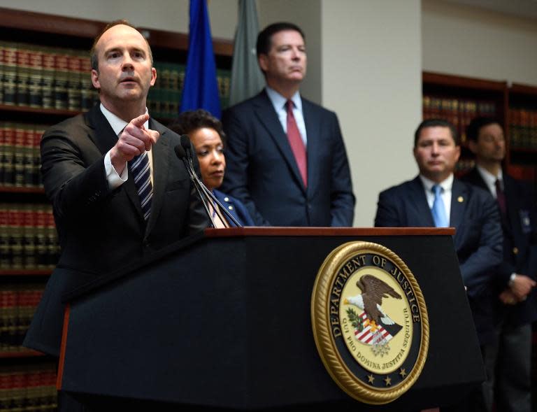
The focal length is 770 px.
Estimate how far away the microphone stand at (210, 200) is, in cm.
161.2
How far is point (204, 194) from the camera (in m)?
1.63
